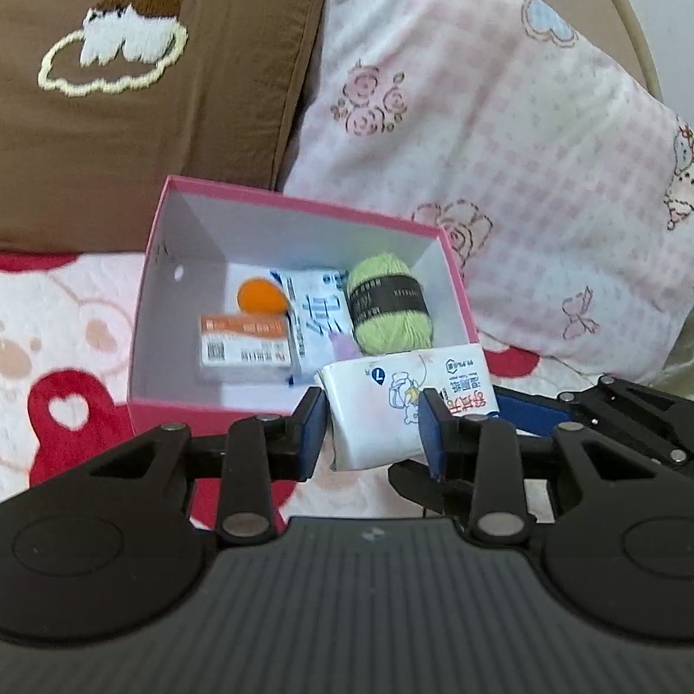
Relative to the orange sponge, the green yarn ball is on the right in the image.
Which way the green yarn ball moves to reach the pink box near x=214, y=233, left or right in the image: left.
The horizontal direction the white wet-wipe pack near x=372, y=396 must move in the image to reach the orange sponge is left.
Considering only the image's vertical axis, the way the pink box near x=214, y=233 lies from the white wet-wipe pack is up.
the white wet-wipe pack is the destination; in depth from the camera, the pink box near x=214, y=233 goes closer
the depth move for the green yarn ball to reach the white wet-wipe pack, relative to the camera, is closer
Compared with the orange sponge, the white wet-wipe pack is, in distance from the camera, closer.
